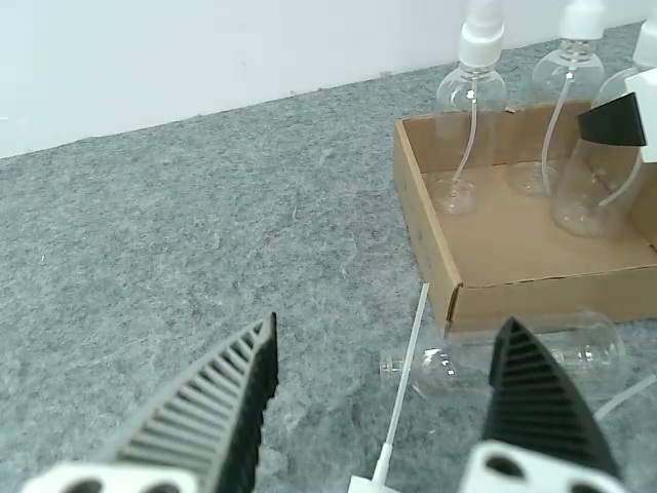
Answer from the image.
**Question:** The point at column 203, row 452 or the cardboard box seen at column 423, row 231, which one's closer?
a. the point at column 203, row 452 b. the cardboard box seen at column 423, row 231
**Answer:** a

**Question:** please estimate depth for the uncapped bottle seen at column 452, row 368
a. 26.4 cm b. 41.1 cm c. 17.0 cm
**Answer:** a

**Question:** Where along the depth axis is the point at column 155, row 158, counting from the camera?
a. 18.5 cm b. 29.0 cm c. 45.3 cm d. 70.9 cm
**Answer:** c

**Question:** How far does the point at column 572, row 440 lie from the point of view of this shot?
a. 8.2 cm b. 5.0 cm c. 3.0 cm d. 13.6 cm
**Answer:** a

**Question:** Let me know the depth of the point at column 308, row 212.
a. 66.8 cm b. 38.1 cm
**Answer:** b

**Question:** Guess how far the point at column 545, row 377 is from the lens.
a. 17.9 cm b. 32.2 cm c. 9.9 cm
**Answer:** c

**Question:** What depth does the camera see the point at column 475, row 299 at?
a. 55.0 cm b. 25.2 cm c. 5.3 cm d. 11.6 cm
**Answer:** b

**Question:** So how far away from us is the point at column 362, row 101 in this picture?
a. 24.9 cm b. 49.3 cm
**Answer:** b

